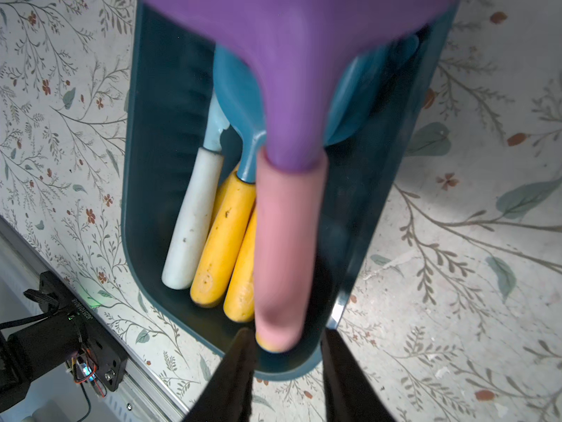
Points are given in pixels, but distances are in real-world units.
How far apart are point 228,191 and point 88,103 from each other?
0.798 feet

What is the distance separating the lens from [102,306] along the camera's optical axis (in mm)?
338

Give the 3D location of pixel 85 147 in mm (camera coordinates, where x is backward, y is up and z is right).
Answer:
(-296, 72, -236)

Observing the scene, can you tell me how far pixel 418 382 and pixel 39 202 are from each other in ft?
1.69

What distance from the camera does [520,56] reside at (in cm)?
12.0

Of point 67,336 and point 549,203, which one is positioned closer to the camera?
point 549,203

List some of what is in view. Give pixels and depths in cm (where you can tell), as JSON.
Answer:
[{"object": "pink handle", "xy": [284, 237]}, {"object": "yellow handles", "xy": [224, 234], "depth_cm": 16.4}]

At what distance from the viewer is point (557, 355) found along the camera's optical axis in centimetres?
13.4

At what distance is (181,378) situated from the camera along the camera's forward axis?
0.947 ft

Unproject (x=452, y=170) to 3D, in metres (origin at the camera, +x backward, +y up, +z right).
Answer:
(-0.141, 0.023, 0.106)

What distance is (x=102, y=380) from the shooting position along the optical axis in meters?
0.35

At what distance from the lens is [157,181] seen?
0.602 ft

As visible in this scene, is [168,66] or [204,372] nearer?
[168,66]

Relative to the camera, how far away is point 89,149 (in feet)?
0.96

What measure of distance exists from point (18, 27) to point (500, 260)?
0.56 metres

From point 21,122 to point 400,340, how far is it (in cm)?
53.5

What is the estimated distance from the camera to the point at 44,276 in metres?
0.38
